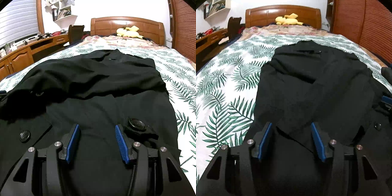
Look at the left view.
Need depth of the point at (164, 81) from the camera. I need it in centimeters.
27.0 cm.

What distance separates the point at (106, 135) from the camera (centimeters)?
11.7 cm.

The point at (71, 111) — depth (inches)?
6.0 in.

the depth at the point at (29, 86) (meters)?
0.134 m.

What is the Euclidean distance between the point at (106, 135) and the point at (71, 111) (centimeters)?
7.2 cm.

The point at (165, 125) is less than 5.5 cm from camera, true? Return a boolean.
False

